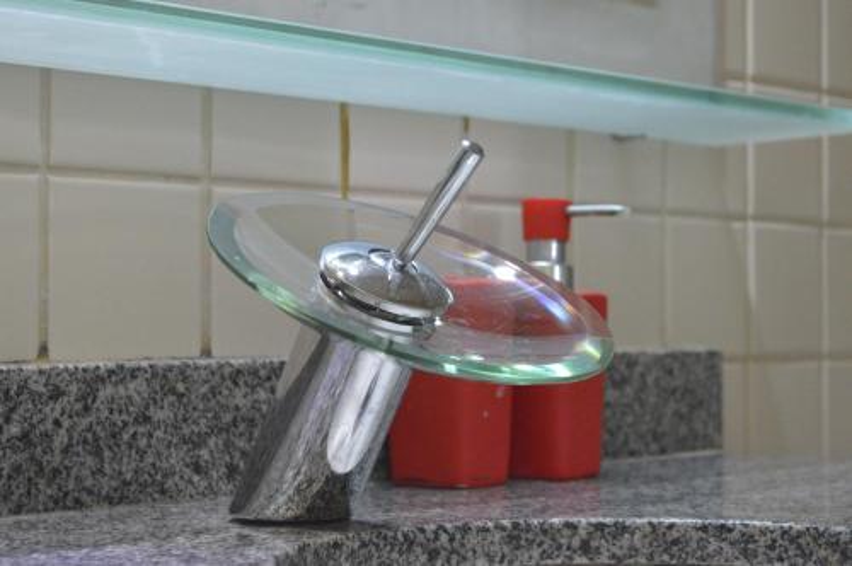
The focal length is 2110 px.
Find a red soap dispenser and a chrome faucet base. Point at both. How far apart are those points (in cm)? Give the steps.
Red soap dispenser: pixel (561, 406), depth ≈ 117.4 cm
Chrome faucet base: pixel (321, 432), depth ≈ 95.6 cm
Difference in the image plane ≈ 12.3 cm
Depth difference = 117.4 - 95.6 = 21.8 cm
Straight-line distance = √(difference in the image plane² + depth difference²) = √(12.3² + 21.8²) = 25.0 cm
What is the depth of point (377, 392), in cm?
94.8
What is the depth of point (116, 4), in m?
0.99
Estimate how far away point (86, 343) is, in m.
1.09
